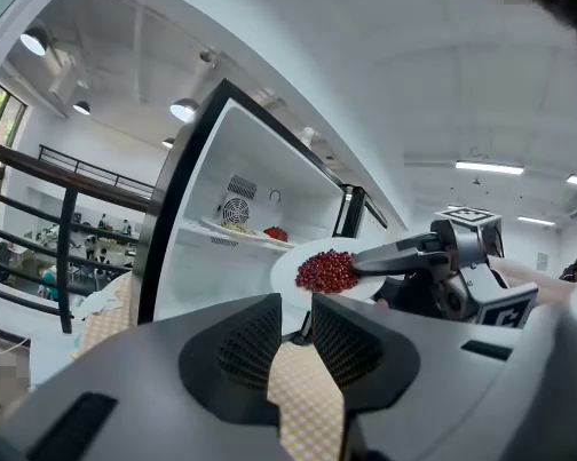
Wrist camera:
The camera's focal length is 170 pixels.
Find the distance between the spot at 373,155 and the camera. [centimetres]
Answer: 237.9 centimeters
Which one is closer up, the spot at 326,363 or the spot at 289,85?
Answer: The spot at 326,363
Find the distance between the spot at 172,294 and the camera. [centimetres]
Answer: 39.2 centimeters
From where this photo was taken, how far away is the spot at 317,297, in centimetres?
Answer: 10.7 centimeters
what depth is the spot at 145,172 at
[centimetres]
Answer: 370.8 centimeters
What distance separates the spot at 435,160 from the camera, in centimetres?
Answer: 303.9 centimeters
